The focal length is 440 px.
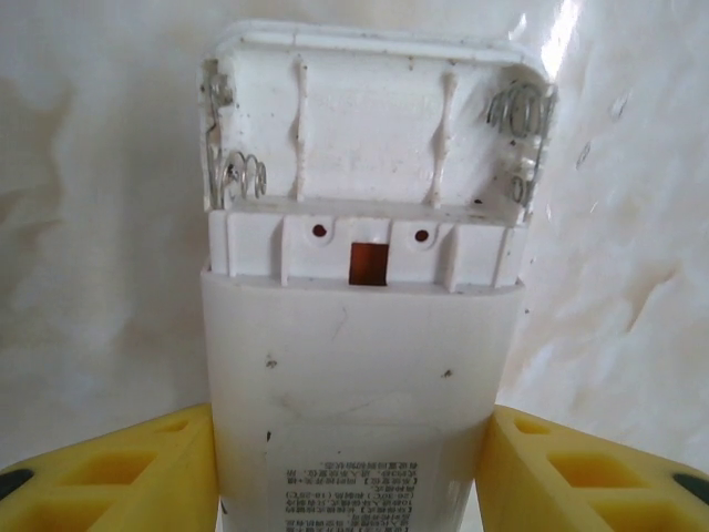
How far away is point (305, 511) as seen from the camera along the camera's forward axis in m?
0.082

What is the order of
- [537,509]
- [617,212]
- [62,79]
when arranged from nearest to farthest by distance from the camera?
[537,509] → [62,79] → [617,212]

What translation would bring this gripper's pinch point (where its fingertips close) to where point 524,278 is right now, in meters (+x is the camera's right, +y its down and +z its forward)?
(0.055, -0.031, 0.043)

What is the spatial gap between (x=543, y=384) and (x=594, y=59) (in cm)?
10.2

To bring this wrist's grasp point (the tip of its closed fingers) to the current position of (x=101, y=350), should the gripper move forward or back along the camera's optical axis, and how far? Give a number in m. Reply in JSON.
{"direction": "forward", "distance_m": 0.033}

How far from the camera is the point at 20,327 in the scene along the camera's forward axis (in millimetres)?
123

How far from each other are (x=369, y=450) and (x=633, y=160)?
11.9cm

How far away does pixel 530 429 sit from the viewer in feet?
0.265

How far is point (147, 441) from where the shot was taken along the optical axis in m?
0.073

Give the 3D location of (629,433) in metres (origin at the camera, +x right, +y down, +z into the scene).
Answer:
(0.103, 0.060, 0.158)

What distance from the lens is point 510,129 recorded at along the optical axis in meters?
0.069

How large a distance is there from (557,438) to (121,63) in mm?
129

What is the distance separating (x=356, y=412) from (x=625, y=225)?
0.113 meters

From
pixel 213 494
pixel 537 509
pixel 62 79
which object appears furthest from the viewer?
pixel 62 79

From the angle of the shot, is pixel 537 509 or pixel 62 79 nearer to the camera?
pixel 537 509

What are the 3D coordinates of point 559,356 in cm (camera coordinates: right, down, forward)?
(7.2, 2.9, 14.6)

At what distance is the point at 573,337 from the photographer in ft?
0.474

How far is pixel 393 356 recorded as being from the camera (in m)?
0.071

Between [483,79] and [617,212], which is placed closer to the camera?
[483,79]

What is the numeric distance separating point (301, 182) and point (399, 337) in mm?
29

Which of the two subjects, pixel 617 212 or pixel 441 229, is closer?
pixel 441 229

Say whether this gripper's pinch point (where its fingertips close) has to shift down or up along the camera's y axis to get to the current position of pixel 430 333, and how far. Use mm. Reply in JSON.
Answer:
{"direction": "up", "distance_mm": 24}

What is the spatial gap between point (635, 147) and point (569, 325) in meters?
0.058

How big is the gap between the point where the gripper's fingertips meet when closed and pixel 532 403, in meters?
0.085

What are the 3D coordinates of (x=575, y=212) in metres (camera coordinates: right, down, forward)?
(0.070, -0.018, 0.133)

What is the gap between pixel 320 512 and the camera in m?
0.083

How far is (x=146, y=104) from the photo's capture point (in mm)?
112
